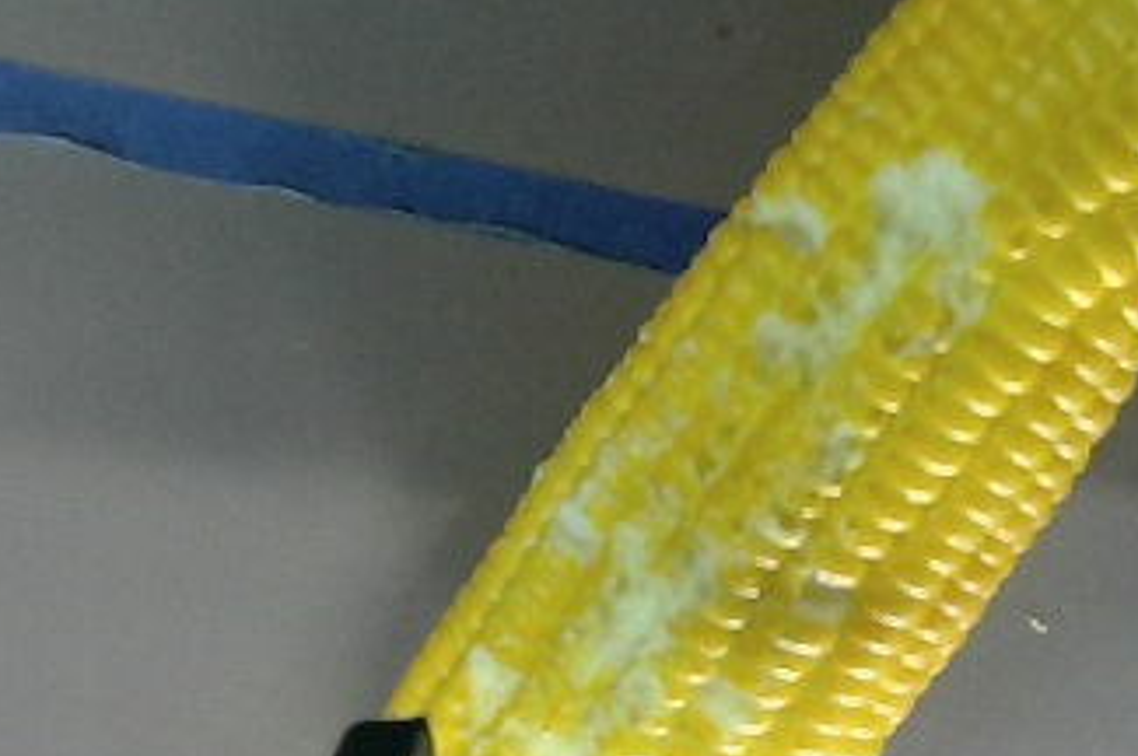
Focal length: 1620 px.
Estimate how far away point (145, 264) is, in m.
0.215
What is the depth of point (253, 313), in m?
0.216
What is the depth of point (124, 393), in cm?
22.0
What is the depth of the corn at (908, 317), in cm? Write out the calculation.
Actual size ~ 4.6 cm
Endpoints: (747, 201), (1090, 450)
Apparent size = sqrt((1090 - 747)**2 + (450 - 201)**2) = 424 px
Distance = focal length * actual size / apparent size = 1620 * 4.6 / 424 = 17.6 cm
